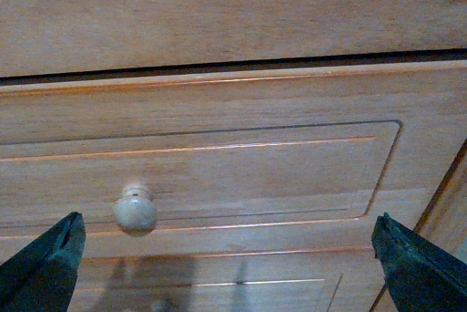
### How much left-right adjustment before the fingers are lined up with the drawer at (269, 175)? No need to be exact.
right by 0.03 m

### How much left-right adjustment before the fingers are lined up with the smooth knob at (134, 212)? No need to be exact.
left by 0.04 m

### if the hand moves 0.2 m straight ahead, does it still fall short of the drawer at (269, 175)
no

